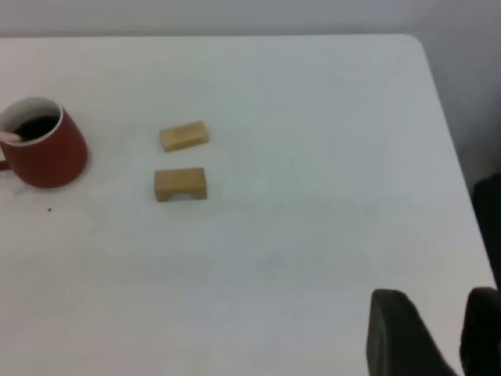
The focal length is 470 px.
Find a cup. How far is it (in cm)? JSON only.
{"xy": [47, 153], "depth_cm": 54.9}
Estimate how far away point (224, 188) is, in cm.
60.2
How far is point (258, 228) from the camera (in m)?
0.568
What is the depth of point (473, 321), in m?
0.124
